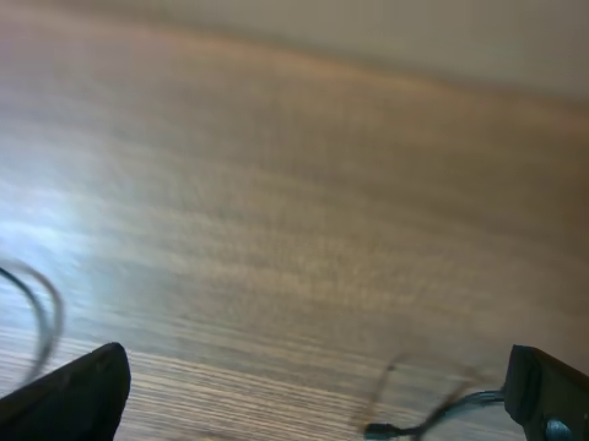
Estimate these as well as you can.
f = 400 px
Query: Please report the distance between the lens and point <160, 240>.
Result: 26.9 cm
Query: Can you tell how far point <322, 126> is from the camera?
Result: 28.7 cm
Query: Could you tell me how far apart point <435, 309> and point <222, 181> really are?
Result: 16.7 cm
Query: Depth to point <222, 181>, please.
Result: 27.8 cm
